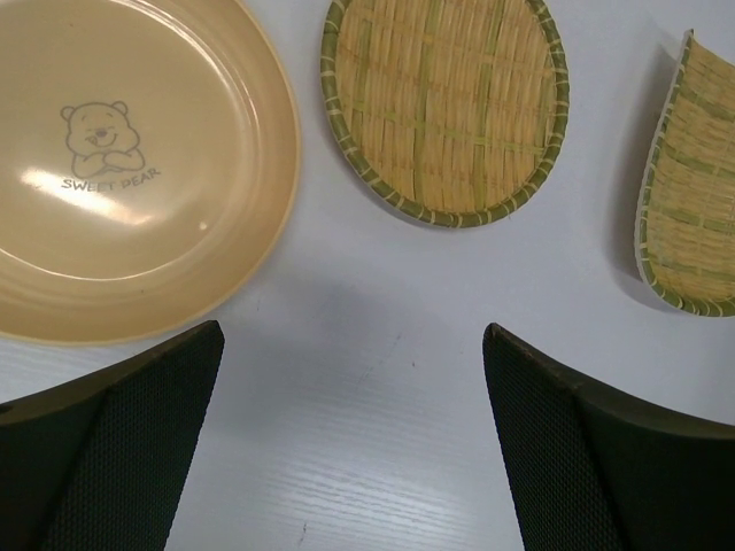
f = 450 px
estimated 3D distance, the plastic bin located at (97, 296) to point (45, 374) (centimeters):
not in frame
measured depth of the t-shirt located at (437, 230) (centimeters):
can't see any t-shirt
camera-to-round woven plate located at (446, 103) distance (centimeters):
29
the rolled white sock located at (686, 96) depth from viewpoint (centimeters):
no rolled white sock in this image
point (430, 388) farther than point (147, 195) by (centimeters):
7
